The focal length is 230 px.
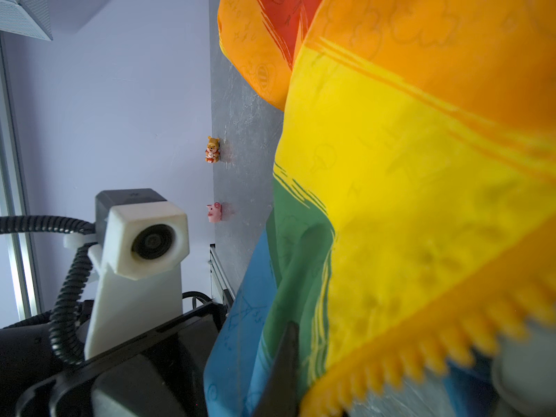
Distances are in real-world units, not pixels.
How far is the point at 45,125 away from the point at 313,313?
69.9 cm

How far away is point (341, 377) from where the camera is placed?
0.211ft

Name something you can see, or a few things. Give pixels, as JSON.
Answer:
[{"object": "sketched triangle", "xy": [241, 317]}]

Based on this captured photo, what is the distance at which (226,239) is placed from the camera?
509mm

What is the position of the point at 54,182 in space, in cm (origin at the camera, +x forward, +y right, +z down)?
(55.6, -48.8, -5.4)

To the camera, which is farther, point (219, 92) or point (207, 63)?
point (207, 63)

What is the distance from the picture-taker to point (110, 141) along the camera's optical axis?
1.896 feet

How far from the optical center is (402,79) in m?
0.060

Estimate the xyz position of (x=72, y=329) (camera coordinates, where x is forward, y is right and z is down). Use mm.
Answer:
(139, -111, 61)

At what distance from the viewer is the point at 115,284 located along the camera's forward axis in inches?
4.99

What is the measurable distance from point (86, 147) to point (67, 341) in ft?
1.863

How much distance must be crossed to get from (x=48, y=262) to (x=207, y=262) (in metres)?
0.344

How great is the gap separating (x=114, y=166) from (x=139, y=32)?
29.9 cm

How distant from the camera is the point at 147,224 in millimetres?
117

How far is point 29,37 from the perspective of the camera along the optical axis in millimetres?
496

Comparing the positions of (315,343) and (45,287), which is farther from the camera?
(45,287)

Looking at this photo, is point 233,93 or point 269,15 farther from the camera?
point 233,93

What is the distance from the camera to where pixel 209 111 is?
647 mm
